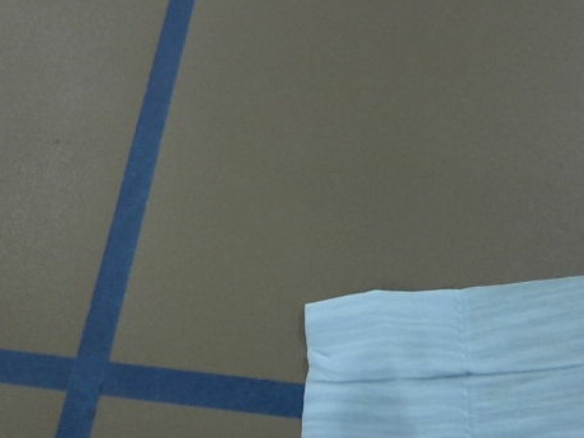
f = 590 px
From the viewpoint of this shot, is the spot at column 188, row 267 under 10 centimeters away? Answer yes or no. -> no
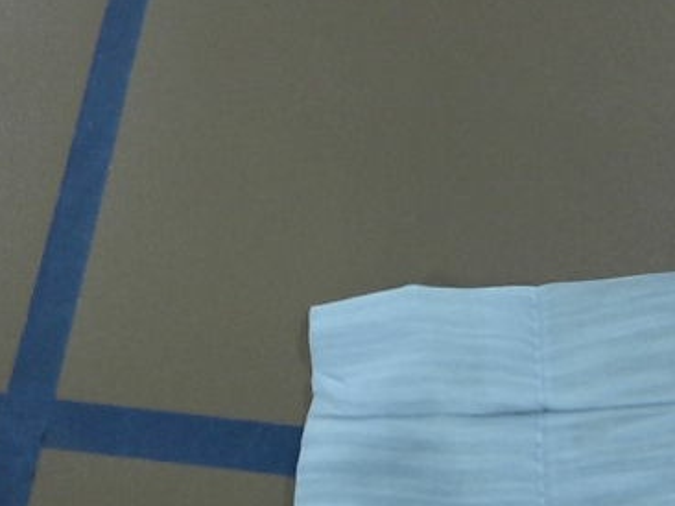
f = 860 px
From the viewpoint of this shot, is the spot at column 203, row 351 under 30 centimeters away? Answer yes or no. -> yes
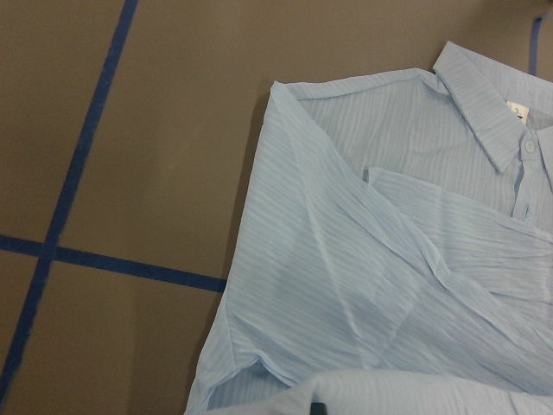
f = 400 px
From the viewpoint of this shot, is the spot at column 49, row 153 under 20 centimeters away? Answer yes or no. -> no
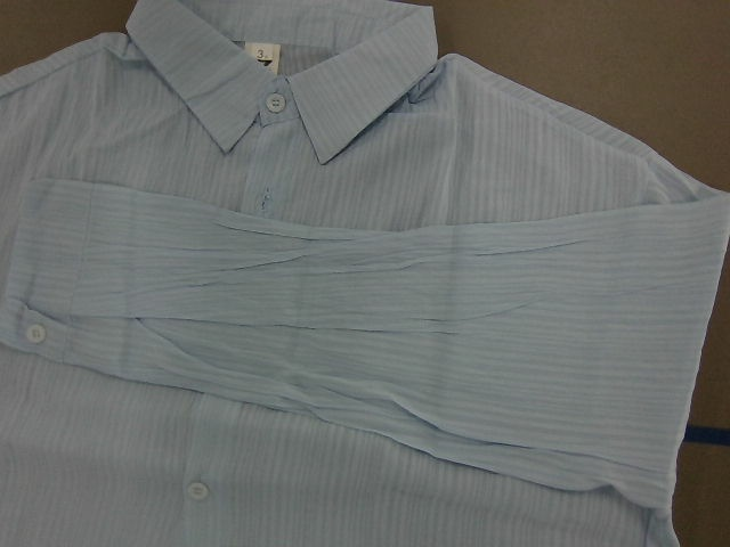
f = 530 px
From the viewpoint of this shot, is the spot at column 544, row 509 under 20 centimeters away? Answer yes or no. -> no
